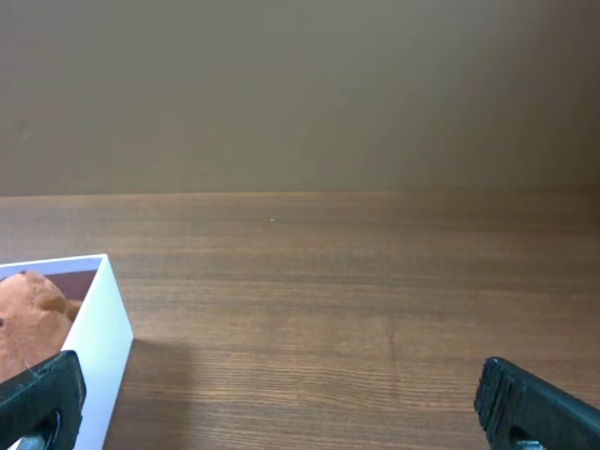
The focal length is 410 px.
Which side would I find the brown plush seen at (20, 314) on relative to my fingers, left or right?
I'm going with left.
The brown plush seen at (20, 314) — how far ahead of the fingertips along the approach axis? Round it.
13cm from the fingertips.
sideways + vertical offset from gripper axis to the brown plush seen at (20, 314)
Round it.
Go 17cm left and 9cm down.
